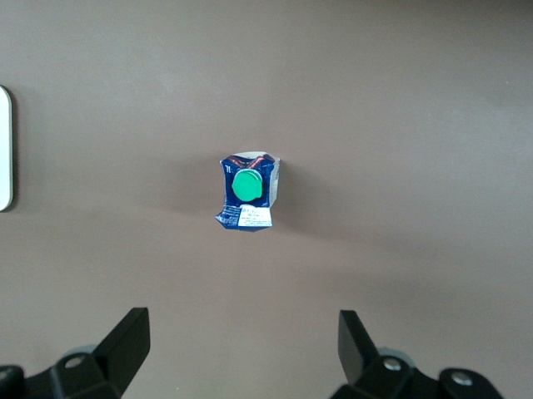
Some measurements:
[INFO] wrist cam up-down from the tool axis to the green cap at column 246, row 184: 5.6 cm up
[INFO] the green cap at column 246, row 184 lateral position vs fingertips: 1.0 cm to the left
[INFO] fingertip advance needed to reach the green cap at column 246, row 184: 18.0 cm
